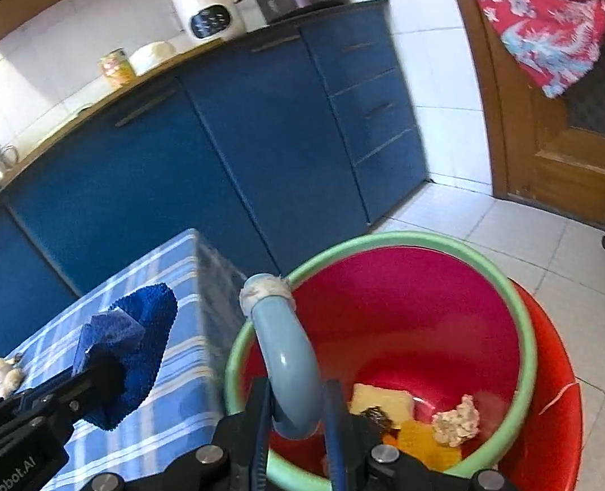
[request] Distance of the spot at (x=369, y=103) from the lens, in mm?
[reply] 1067 millimetres
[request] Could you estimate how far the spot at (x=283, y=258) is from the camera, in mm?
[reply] 1016 millimetres
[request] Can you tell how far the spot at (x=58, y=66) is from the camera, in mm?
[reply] 855 millimetres
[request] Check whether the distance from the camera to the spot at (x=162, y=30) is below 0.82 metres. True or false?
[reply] false
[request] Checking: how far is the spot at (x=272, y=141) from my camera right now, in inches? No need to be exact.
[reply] 35 inches
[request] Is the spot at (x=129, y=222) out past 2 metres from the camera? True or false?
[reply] false
